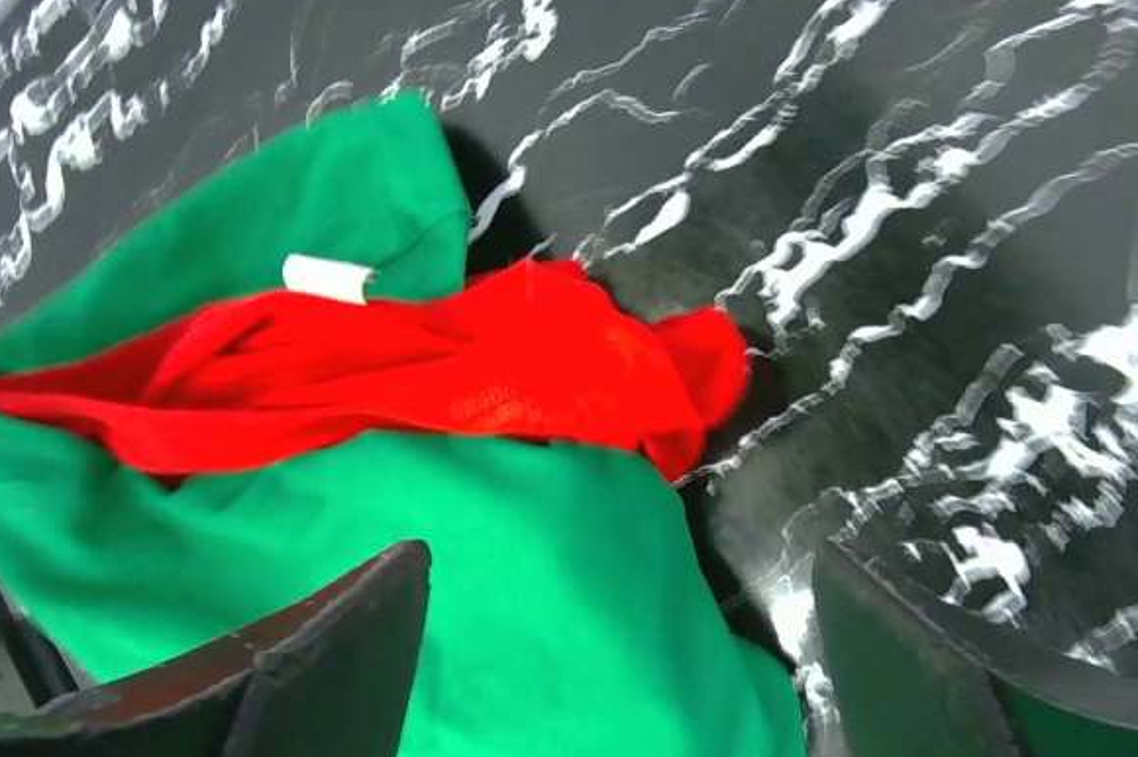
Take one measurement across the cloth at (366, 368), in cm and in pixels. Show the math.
Actual span ≈ 24.9 cm
Endpoints: (61, 366), (746, 371)
Apparent span = √((746 − 61)² + (371 − 366)²) = 685 px
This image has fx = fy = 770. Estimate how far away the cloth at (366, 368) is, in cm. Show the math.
Distance from the camera = focal length × actual span ÷ apparent span = 770 × 24.9 ÷ 685 = 28.0 cm
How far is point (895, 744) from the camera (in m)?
0.11
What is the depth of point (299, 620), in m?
0.10
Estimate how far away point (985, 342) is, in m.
0.28
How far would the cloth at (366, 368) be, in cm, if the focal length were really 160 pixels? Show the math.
Distance from the camera = focal length × actual span ÷ apparent span = 160 × 24.9 ÷ 685 = 5.8 cm
